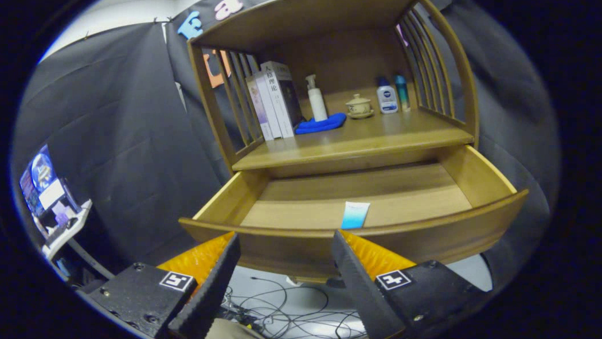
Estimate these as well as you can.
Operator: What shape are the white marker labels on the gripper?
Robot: Square
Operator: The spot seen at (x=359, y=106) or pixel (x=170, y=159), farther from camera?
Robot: Probably pixel (x=170, y=159).
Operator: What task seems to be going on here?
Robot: Putting away or taking out drawer items
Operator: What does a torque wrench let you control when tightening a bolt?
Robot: How much torque is applied
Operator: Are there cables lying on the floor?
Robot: Yes, there are tangled cables on the floor.
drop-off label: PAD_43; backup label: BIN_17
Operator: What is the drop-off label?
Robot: The drop-off label is PAD_43.
